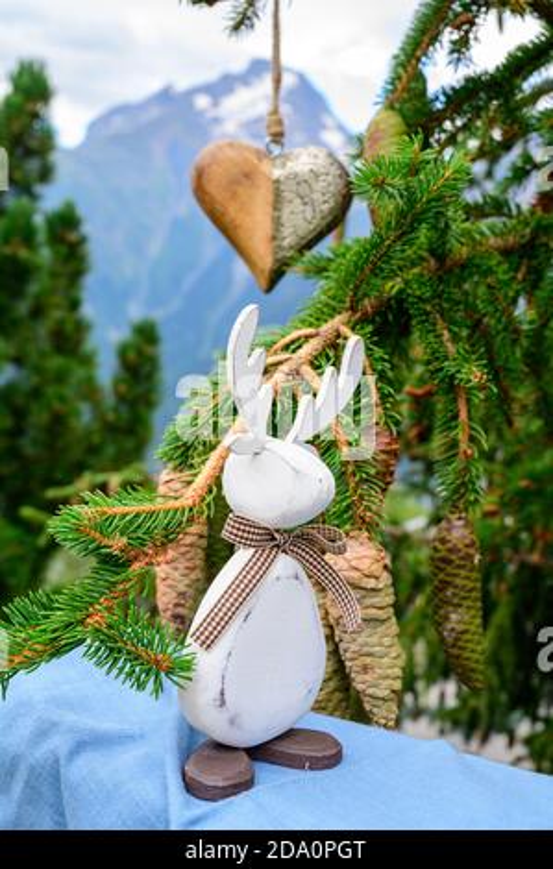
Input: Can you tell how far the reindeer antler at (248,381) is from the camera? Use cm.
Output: 76.3 centimetres.
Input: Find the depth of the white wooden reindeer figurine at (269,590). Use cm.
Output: Maybe 81.4 centimetres.
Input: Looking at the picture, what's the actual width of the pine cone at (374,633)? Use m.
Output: Approximately 0.033 metres.
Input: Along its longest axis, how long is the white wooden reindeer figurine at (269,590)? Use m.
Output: Roughly 0.243 metres.
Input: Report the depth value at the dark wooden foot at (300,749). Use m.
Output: 0.827 metres from the camera.
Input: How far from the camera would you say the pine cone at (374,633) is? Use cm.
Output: The camera is 84.9 centimetres from the pine cone at (374,633).
